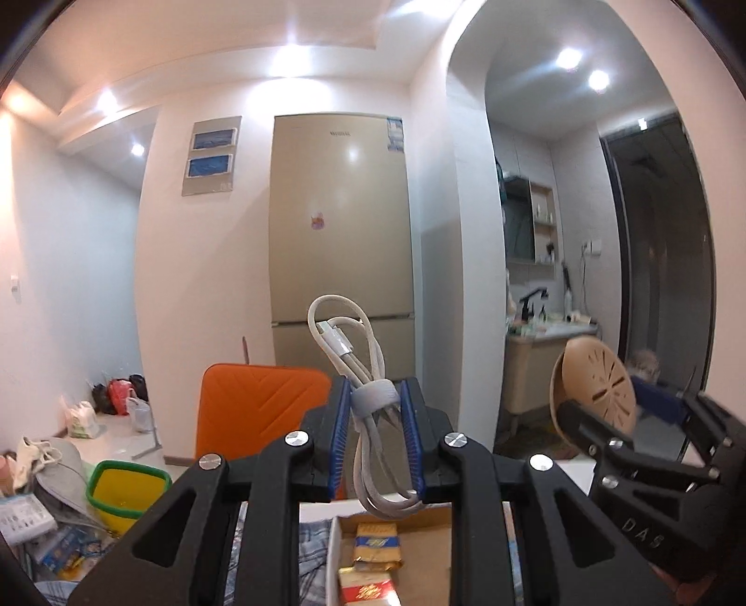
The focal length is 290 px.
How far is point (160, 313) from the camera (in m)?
1.268
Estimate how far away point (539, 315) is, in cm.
170.2
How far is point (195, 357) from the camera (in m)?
1.330
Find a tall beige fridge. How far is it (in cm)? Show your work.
Location: (340, 234)
Endpoints: (269, 249), (411, 244)
Apparent span = sqrt((411 - 269)^2 + (249 - 244)^2) = 142 px
Actual span: about 50.3 cm
Distance = focal length * actual span / apparent span = 290 * 50.3 / 142 = 102.7 cm
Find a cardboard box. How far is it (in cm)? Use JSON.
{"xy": [418, 539], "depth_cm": 28.8}
